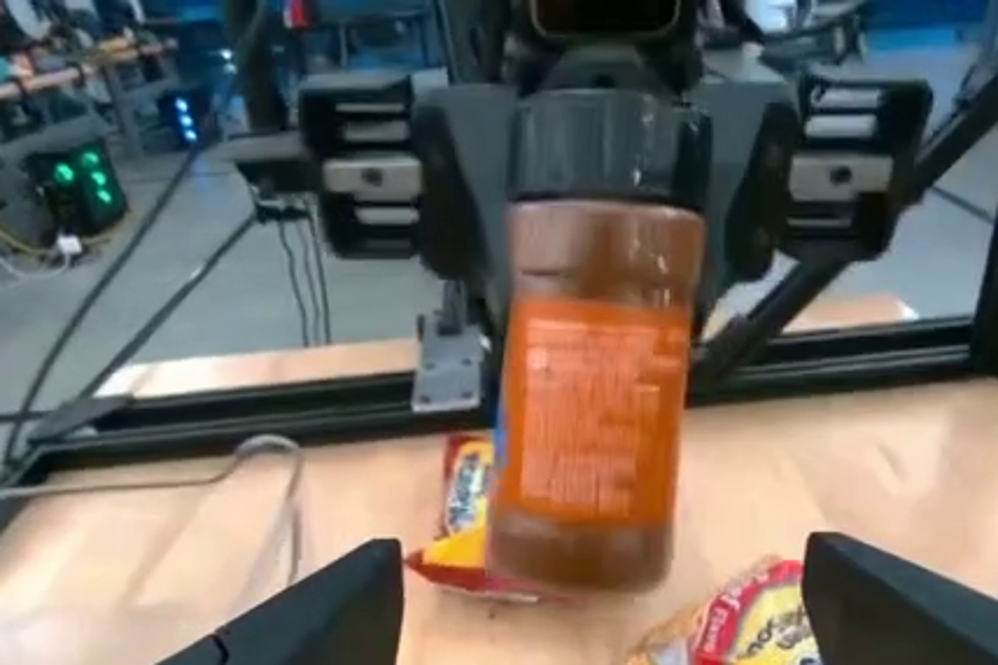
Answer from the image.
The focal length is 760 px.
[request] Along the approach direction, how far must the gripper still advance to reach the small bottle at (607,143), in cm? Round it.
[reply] About 5 cm, forward only.
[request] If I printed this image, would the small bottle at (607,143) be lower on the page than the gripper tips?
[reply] No.
